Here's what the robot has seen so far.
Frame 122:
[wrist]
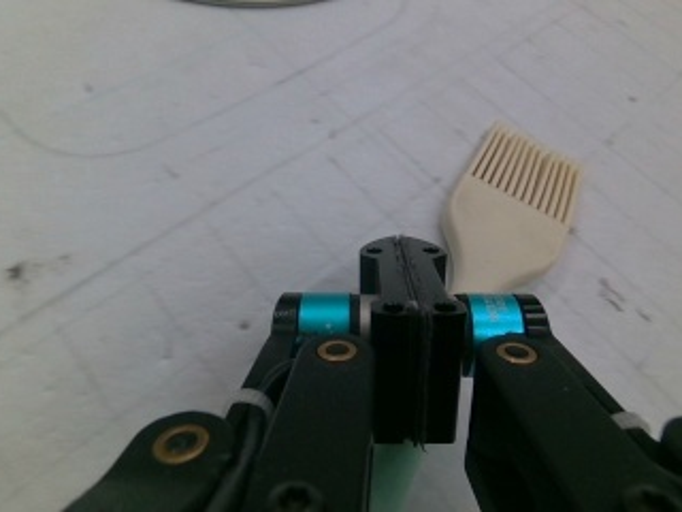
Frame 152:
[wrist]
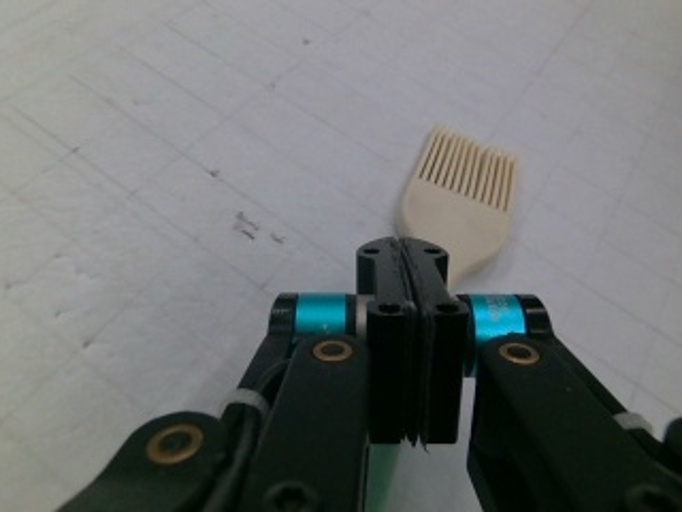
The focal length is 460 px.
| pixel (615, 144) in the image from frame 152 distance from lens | 17 centimeters. |
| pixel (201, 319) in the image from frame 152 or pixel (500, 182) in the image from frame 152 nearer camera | Pixel (201, 319) in the image from frame 152. |
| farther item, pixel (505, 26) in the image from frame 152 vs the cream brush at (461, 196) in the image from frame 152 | Pixel (505, 26) in the image from frame 152. |
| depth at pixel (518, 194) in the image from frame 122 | 13 centimeters. |
